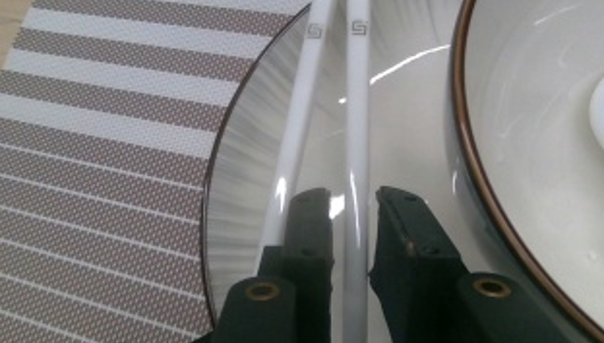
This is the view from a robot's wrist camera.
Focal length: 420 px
What depth would a depth sensor at the camera report for point (564, 235)?
(a) 2.7 in
(b) 4.6 in
(c) 1.5 in
(d) 0.9 in
Answer:
b
Which of point (144, 243) or point (301, 239) is the shorter distance from the camera?
(a) point (144, 243)
(b) point (301, 239)
Answer:
b
distance from camera to point (136, 121)?
(a) 3.4 in
(b) 7.0 in
Answer:
b
I want to know how far point (401, 101) is from the camera.
(a) 5.8 in
(b) 9.7 in
Answer:
a
Which has the larger depth value, point (419, 278) or point (196, 305)?
(a) point (419, 278)
(b) point (196, 305)
Answer:
b
